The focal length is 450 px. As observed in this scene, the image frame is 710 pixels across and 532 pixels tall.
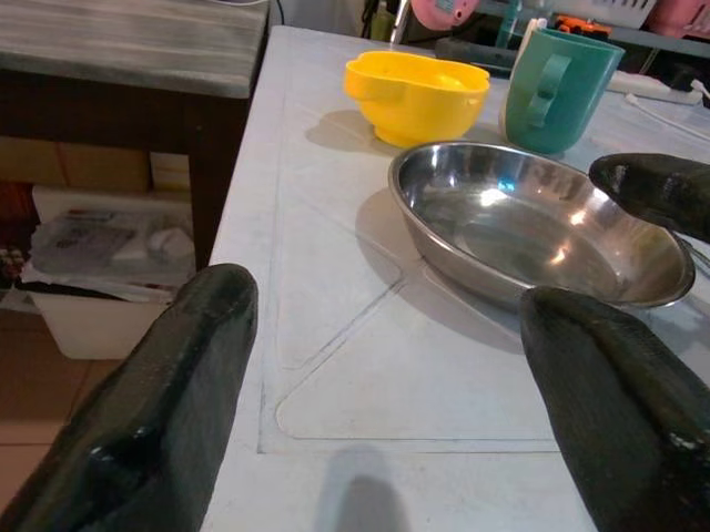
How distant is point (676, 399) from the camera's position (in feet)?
0.198

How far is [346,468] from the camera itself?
142mm

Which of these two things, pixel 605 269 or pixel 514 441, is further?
pixel 605 269

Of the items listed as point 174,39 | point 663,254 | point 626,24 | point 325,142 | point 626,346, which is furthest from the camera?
point 626,24

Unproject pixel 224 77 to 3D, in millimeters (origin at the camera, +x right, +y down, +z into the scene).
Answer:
(-132, -186, 441)

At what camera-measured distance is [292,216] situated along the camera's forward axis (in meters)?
0.254

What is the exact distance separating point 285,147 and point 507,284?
202 millimetres

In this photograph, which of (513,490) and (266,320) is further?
(266,320)

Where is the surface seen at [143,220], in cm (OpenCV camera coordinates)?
(-44.8, -9.7, 93.8)

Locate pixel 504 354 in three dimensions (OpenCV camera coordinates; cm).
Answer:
(6.2, 3.8, 19.3)

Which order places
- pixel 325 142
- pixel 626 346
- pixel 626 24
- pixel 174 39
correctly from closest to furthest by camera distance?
pixel 626 346 → pixel 325 142 → pixel 174 39 → pixel 626 24

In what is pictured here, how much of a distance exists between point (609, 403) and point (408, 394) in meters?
0.106

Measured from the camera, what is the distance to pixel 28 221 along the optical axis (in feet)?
3.255

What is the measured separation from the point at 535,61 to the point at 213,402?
0.397 meters

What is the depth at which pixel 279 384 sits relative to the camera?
16.4cm

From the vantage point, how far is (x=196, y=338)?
6.8 cm

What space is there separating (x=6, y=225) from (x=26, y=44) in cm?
75.1

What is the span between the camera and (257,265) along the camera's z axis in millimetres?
217

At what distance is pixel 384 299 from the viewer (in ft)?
0.690

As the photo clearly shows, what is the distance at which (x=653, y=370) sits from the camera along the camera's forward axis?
0.065 metres

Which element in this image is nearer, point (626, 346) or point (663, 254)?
point (626, 346)

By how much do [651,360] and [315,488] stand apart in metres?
0.103

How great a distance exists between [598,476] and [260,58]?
0.573 metres
